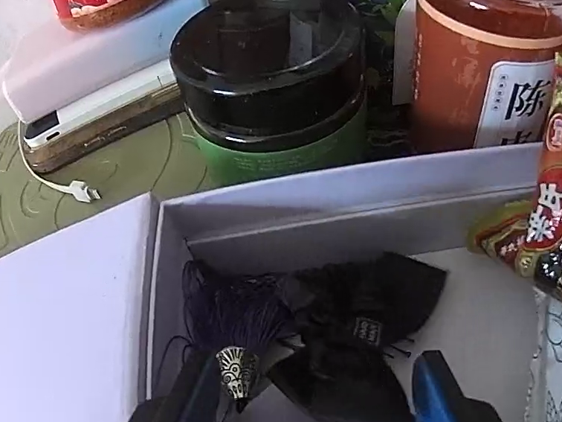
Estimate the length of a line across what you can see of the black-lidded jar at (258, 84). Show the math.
Real size ≈ 6.3 cm
Opposite edges: (183, 97), (363, 66)
Size in pixels = √((363 - 183)² + (97 - 66)²) = 183 px
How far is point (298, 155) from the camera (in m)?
0.160
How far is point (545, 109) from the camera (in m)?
0.154
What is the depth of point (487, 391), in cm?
15.2
